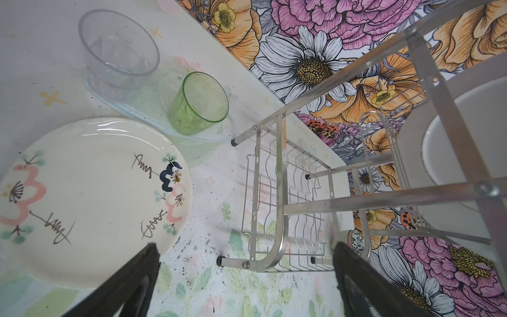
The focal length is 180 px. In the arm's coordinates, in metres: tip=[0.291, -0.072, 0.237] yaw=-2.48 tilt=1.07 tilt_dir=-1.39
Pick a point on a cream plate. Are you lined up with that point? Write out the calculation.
Cream plate: pixel (81, 191)
Spot straight below the gripper: (139, 245)
Offset right in the picture ≈ -0.079 m
Offset up in the picture ≈ 0.059 m
Picture right, in the arm's axes = (cos(yaw), sin(yaw)) = (cos(-2.48), sin(-2.48)) = (-0.789, -0.614)
Picture up, in the arm's axes = (-sin(yaw), cos(yaw)) = (0.614, -0.789)
Move = offset right × picture right + offset up × picture up = -0.079 × (-0.789, -0.614) + 0.059 × (0.614, -0.789) = (0.099, 0.002) m
Target = tip + move = (0.291, -0.072) + (0.099, 0.002) = (0.390, -0.070) m
Length of the move = √(0.099² + 0.002²) = 0.099 m
Lined up (within 0.02 m)? 0.099 ≥ 0.02, so no
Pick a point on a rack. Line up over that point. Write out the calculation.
Rack: pixel (280, 191)
Spot straight below the gripper: (139, 245)
Offset right in the picture ≈ 0.134 m
Offset up in the picture ≈ 0.065 m
Picture right, in the arm's axes = (cos(yaw), sin(yaw)) = (cos(-2.48), sin(-2.48)) = (-0.789, -0.614)
Picture up, in the arm's axes = (-sin(yaw), cos(yaw)) = (0.614, -0.789)
Move = offset right × picture right + offset up × picture up = 0.134 × (-0.789, -0.614) + 0.065 × (0.614, -0.789) = (-0.066, -0.134) m
Target = tip + move = (0.291, -0.072) + (-0.066, -0.134) = (0.225, -0.206) m
Length of the move = √((-0.066)² + (-0.134)²) = 0.149 m
Lined up already (within 0.02 m)? 0.149 ≥ 0.02, so no
